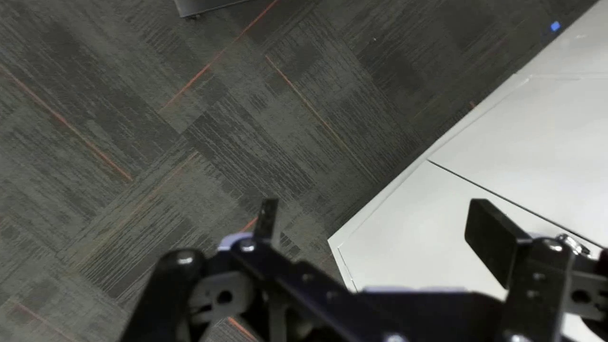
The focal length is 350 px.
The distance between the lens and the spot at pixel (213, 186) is 126.3 cm.
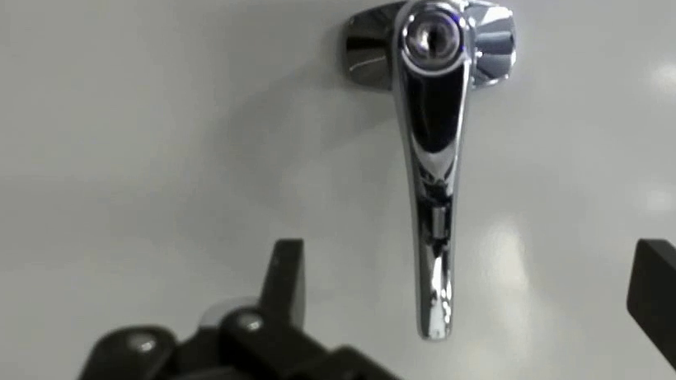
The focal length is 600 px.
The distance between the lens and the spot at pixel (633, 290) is 15.7 cm.
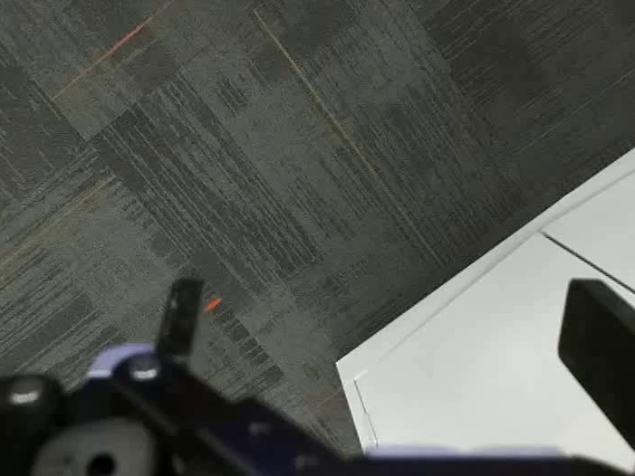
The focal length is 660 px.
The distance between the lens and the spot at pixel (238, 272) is 129.7 cm.
